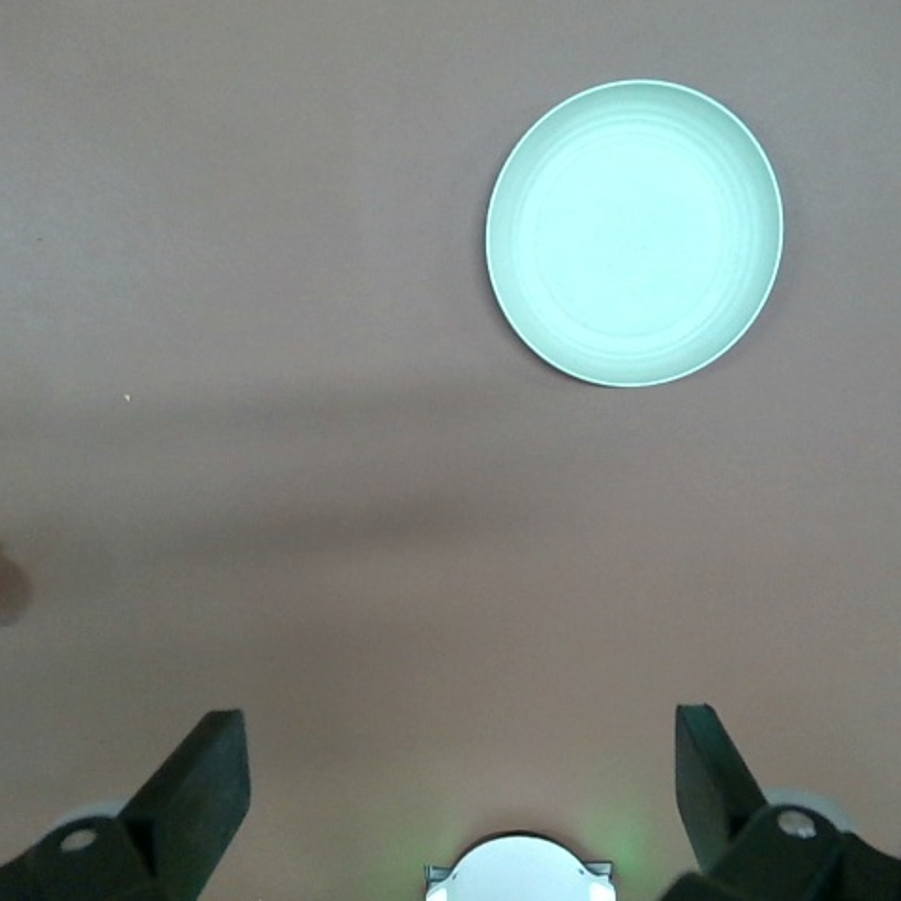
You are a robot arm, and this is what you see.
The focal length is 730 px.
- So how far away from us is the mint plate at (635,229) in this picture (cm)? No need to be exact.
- 57 cm
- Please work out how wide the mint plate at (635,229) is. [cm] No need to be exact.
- 23 cm
